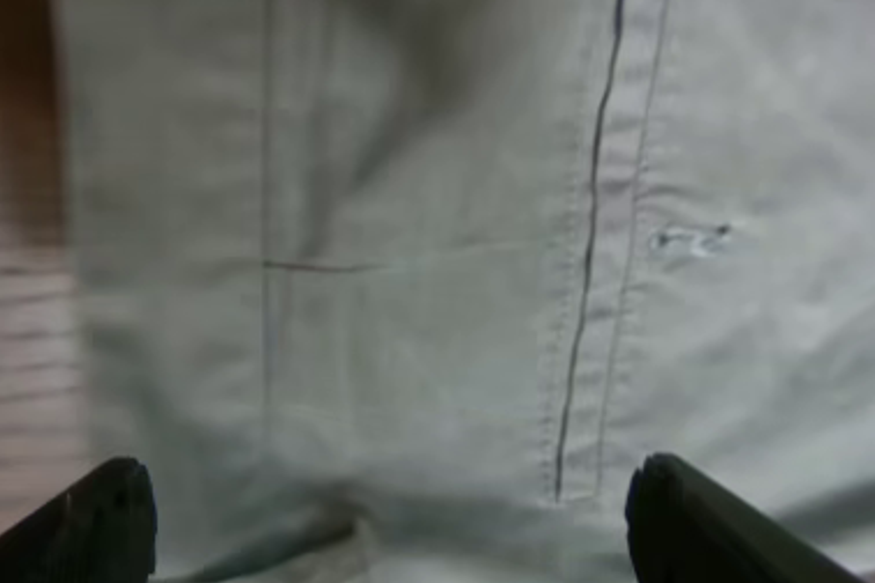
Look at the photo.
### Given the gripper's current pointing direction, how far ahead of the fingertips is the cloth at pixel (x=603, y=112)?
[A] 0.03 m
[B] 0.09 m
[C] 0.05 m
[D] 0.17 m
[B] 0.09 m

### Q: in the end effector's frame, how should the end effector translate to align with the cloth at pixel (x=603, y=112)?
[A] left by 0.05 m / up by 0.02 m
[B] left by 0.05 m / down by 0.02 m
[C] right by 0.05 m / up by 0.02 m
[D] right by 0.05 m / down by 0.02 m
[C] right by 0.05 m / up by 0.02 m

